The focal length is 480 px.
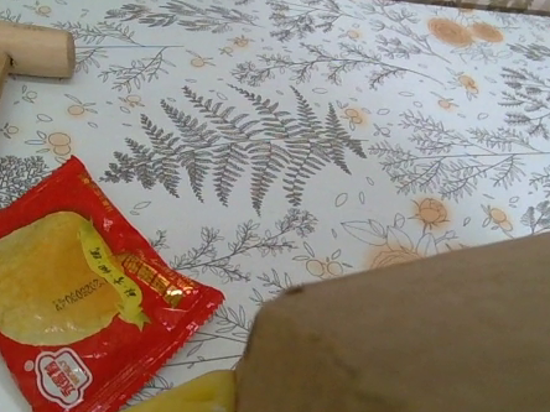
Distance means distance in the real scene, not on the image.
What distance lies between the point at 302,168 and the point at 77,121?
129mm

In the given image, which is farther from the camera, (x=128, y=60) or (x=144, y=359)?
(x=128, y=60)

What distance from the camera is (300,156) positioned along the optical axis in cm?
28.7

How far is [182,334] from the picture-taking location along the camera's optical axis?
0.621 feet

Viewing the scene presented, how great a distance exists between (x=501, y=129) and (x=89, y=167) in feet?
0.924

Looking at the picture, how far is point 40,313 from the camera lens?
17.3cm

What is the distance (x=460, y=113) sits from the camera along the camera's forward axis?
13.99 inches

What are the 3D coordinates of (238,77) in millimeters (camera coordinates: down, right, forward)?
(-84, -24, 316)

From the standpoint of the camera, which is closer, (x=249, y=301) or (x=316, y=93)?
(x=249, y=301)

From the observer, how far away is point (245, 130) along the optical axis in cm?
28.8

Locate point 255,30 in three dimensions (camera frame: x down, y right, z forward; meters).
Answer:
(-0.128, -0.014, 0.354)

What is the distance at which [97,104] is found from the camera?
27.0 centimetres

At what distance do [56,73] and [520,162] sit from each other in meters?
0.301

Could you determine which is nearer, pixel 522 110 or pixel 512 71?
pixel 522 110

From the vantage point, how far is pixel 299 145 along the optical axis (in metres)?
0.292

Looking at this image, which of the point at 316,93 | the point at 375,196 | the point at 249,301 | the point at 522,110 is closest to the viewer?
the point at 249,301

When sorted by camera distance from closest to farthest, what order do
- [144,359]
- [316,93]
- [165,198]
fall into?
[144,359] < [165,198] < [316,93]

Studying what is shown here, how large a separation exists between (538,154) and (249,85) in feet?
0.677

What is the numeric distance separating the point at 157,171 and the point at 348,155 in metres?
0.116

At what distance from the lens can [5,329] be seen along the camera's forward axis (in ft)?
0.549

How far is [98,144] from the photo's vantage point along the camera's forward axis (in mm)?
253

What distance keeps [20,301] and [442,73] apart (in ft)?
1.096

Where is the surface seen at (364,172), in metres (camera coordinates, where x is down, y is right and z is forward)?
(-0.020, 0.053, 0.293)
